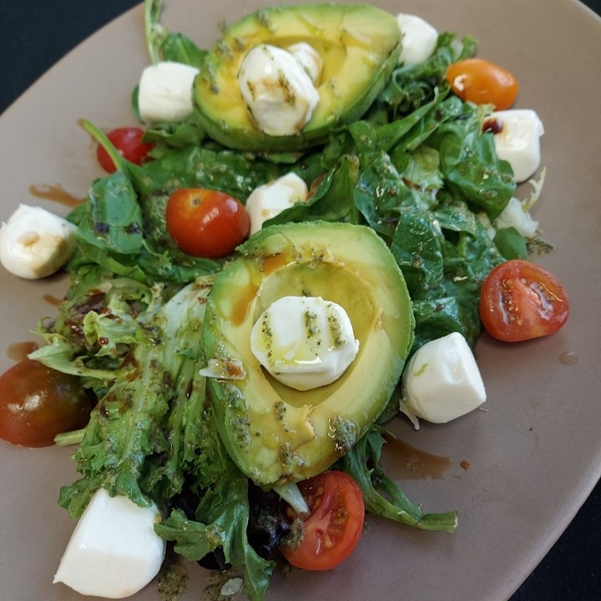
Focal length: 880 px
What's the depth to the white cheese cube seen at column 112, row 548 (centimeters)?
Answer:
about 28.5 cm
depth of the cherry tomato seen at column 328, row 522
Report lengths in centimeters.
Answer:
about 28.6 cm
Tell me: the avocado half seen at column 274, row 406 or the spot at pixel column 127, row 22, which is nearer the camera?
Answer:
the avocado half seen at column 274, row 406
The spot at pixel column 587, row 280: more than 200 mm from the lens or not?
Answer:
yes
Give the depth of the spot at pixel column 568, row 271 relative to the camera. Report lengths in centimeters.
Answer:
about 31.9 cm
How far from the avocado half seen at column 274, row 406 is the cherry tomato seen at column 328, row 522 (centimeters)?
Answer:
about 4.2 cm
